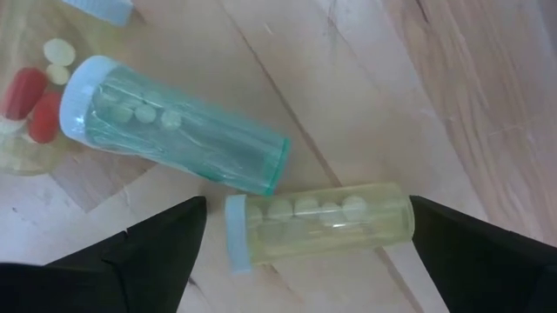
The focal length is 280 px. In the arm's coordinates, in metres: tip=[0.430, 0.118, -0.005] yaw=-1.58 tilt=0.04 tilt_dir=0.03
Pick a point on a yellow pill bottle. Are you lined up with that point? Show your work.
Yellow pill bottle: pixel (318, 221)
Where the gripper would land: (306, 206)
Error right in the image: about 0.003 m
Error up in the image: about -0.003 m
Image right, in the arm's axes = (cos(yaw), sin(yaw)) = (cos(-1.58), sin(-1.58)) = (-0.009, -1.000)
Image up, in the arm's axes = (-sin(yaw), cos(yaw)) = (1.000, -0.009)
Move = error right * image right + error up * image up = 0.003 * (-0.009, -1.000) + (-0.003) * (1.000, -0.009) = (-0.003, -0.003) m
Goal = tip + move = (0.430, 0.118) + (-0.003, -0.003) = (0.427, 0.115) m
Length of the move = sqrt((-0.003)^2 + (-0.003)^2) = 0.004 m
Lined up (within 0.02 m)? 0.004 < 0.02, so yes
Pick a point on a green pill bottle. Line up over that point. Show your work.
Green pill bottle: pixel (174, 126)
Where the gripper would land: (306, 206)
Error right in the image: about -0.043 m
Error up in the image: about 0.034 m
Image right, in the arm's axes = (cos(yaw), sin(yaw)) = (cos(-1.58), sin(-1.58)) = (-0.009, -1.000)
Image up, in the arm's axes = (-sin(yaw), cos(yaw)) = (1.000, -0.009)
Move = error right * image right + error up * image up = -0.043 * (-0.009, -1.000) + 0.034 * (1.000, -0.009) = (0.034, 0.043) m
Goal = tip + move = (0.430, 0.118) + (0.034, 0.043) = (0.464, 0.161) m
Length of the move = sqrt(0.034^2 + 0.043^2) = 0.055 m
Lined up before moving (within 0.02 m)? 0.055 >= 0.02, so no
